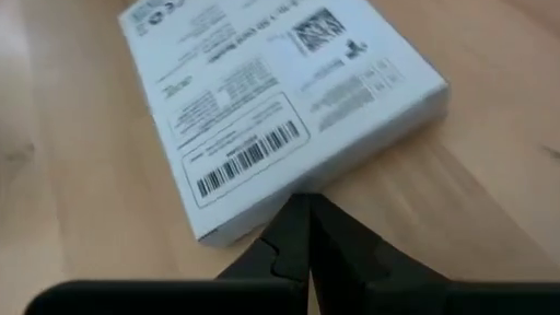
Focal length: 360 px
[request] If I'm looking through this camera, how far away is the spot at pixel (342, 34)? [mm]
[reply] 95mm
[request] Estimate the camera's range to the spot at pixel (435, 98). [mm]
[reply] 85mm
[request] Range to the spot at pixel (131, 224)? [mm]
[reply] 117mm
[request] Depth reading at the spot at pixel (467, 138)? [mm]
[reply] 88mm
[request] How far off is the spot at pixel (435, 98) from the spot at pixel (467, 138)? [mm]
[reply] 13mm
[request] From where this photo was taken, how far away is the spot at pixel (219, 247)? [mm]
[reply] 101mm
[request] how far away is the spot at pixel (219, 247) from the spot at pixel (345, 248)
[mm]
[reply] 43mm
